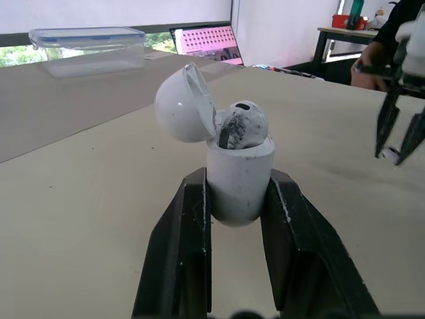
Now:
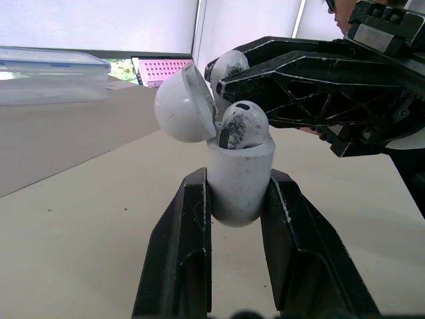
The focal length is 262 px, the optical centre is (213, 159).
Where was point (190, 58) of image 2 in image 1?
[229, 24]
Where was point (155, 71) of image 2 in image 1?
[193, 41]
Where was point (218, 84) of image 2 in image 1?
moved
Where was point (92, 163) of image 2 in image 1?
[127, 117]
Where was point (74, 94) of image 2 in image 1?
[115, 64]
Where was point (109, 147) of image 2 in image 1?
[142, 105]
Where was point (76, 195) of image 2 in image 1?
[111, 140]
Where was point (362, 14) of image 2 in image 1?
out of view
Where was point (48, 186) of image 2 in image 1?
[90, 134]
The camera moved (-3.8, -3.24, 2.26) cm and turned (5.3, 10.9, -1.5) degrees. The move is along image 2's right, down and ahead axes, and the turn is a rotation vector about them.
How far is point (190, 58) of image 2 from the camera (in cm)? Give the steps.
Match in image 1: (229, 24)
Lens distortion: small
Without the rotation = (229, 24) rotated by (-5.3, -10.9, 1.5) degrees = (182, 53)
Parallax in x = 182 - 190 = -8 px, too small to triangulate
Depth: about 113.7 cm
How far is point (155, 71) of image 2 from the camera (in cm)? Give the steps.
Match in image 1: (193, 41)
Lens distortion: small
Without the rotation = (193, 41) rotated by (-5.3, -10.9, 1.5) degrees = (146, 65)
Parallax in x = 146 - 155 = -9 px, too small to triangulate
Depth: about 99.9 cm
